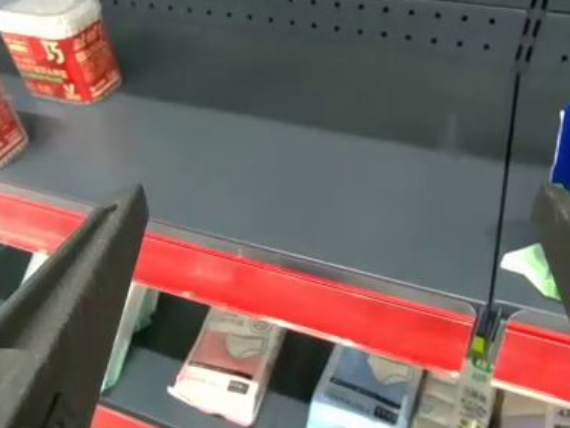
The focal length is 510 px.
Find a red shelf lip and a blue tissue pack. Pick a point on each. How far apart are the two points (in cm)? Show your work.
Red shelf lip: at (540, 365), depth ≈ 26.9 cm
Blue tissue pack: at (366, 390), depth ≈ 64.0 cm
Offset in the image plane ≈ 14.3 cm
Depth offset = 64.0 - 26.9 = 37.1 cm
Straight-line distance = √(offset in the image plane² + depth offset²) = √(14.3² + 37.1²) = 39.8 cm
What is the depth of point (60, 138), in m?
0.42
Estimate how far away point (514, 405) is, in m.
0.62
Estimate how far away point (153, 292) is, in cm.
75.4
